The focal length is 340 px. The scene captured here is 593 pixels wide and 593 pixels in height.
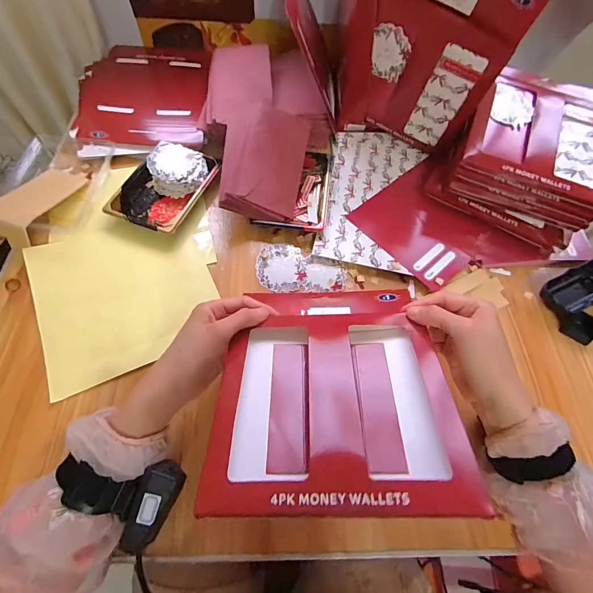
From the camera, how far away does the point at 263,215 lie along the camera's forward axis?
0.494 metres

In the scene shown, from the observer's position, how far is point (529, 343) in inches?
17.45

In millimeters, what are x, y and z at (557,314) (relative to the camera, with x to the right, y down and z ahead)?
(349, 24, 457)

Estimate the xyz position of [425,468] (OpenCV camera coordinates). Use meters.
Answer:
(0.093, 0.124, 0.247)

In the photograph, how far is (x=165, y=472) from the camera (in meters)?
0.304

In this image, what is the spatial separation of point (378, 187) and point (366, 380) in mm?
352

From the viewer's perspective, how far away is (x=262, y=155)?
0.501 meters

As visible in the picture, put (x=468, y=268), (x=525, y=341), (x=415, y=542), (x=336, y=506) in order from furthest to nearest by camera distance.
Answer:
(x=468, y=268) > (x=525, y=341) > (x=415, y=542) > (x=336, y=506)

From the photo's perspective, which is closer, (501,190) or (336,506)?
(336,506)

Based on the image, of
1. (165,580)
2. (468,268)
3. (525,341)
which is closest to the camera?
(165,580)

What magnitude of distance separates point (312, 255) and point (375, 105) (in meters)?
0.295

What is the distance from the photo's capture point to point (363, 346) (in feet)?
1.088

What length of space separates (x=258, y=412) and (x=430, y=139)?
51.3 centimetres

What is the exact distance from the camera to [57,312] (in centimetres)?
43.5

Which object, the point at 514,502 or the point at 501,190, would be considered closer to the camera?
the point at 514,502

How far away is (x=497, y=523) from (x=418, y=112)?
0.547 m

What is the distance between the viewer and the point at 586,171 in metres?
0.461

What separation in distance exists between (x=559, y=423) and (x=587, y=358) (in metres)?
0.216

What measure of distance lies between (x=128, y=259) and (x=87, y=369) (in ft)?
0.519

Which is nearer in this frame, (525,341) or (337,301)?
(337,301)

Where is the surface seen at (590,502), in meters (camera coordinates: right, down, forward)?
(0.233, 0.163, 0.271)

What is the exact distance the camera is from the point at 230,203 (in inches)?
18.62

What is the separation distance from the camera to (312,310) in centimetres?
38.3
